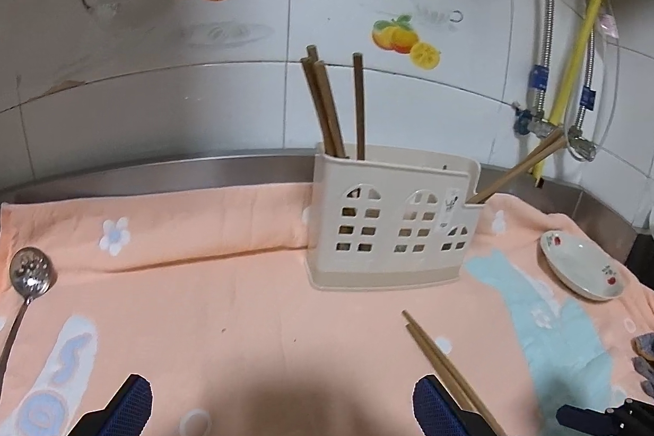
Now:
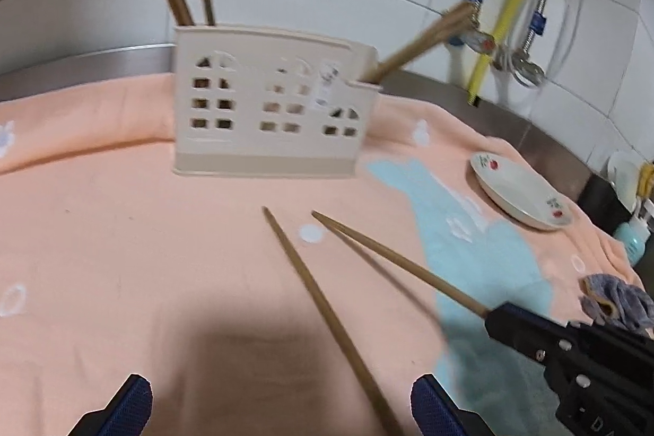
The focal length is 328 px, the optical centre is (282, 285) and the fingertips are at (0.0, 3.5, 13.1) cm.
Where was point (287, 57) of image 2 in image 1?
[421, 189]
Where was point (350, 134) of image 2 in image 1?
[460, 246]
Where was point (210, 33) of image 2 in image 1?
[359, 166]
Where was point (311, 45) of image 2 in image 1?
[439, 177]
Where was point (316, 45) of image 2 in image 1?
[443, 176]
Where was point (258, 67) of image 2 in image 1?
[397, 199]
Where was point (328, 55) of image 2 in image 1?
[451, 184]
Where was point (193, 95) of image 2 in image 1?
[341, 222]
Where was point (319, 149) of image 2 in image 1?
[437, 262]
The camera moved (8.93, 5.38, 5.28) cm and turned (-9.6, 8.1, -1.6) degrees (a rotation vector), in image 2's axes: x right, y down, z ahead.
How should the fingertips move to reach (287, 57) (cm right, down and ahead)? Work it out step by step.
Match in image 1: (421, 189)
Lens distortion: too large to triangulate
Estimated depth ≈ 22.0 cm
Right of the camera ≈ 0.4 cm
Down from the camera ≈ -18.6 cm
Offset = (right, down, depth) − fingertips = (0.4, -18.6, 22.0) − (0.0, 3.5, 13.1) = (0.4, -22.1, 8.9) cm
Between the fingers? no
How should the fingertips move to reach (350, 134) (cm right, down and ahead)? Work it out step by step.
Match in image 1: (460, 246)
Lens distortion: too large to triangulate
Estimated depth ≈ 29.7 cm
Right of the camera ≈ 6.9 cm
Down from the camera ≈ -15.1 cm
Offset = (right, down, depth) − fingertips = (6.9, -15.1, 29.7) − (0.0, 3.5, 13.1) = (6.9, -18.6, 16.6) cm
Between the fingers? no
